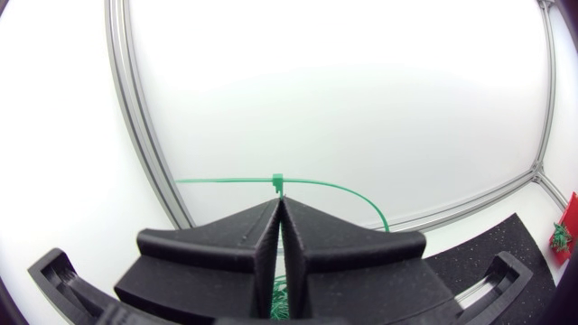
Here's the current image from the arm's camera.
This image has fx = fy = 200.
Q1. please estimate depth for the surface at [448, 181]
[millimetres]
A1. Approximately 385 mm

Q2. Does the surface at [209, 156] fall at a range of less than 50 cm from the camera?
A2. Yes

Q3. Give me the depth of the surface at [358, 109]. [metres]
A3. Approximately 0.331 m

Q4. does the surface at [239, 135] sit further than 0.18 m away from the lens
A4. Yes

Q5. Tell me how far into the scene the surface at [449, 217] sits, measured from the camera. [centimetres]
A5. Approximately 37.8 cm

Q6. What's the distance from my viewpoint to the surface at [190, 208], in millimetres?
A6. Approximately 455 mm

